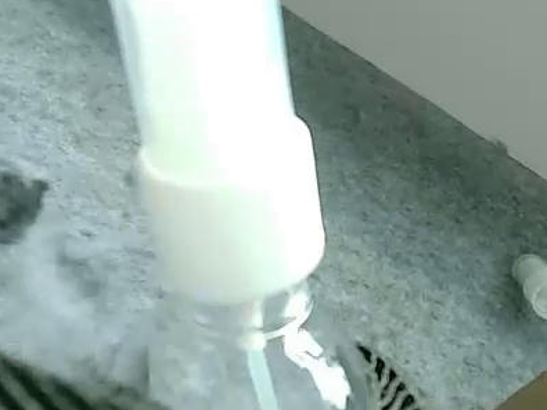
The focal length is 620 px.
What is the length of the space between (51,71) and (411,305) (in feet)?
0.71

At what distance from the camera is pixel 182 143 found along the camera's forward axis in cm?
6.9

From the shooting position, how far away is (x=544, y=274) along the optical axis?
1.042 ft

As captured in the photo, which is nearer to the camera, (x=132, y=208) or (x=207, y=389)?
(x=207, y=389)

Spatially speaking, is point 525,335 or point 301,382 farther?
point 525,335

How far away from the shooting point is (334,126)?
1.259 feet

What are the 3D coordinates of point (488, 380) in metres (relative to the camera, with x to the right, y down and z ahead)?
(0.098, 0.081, 0.291)

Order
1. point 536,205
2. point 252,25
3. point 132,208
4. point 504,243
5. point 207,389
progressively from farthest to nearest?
point 536,205 > point 504,243 > point 132,208 > point 207,389 > point 252,25

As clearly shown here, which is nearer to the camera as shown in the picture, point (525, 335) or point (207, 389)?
point (207, 389)

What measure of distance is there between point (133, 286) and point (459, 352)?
0.15 m

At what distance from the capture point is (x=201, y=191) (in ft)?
0.23

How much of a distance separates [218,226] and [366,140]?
0.32m

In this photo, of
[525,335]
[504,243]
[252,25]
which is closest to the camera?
[252,25]

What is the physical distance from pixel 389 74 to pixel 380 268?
187 millimetres

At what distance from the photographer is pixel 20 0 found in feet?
1.14

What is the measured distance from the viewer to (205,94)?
2.59 inches

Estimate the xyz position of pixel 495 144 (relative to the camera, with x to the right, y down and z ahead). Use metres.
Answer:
(0.151, -0.041, 0.441)

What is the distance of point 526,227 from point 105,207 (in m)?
0.26

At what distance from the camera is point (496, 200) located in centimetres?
39.6

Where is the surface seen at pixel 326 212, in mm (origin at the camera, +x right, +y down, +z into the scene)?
(27, 4, 328)

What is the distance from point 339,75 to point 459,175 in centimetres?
10.2

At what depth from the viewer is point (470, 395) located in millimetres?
280

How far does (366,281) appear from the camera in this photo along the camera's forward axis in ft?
1.00
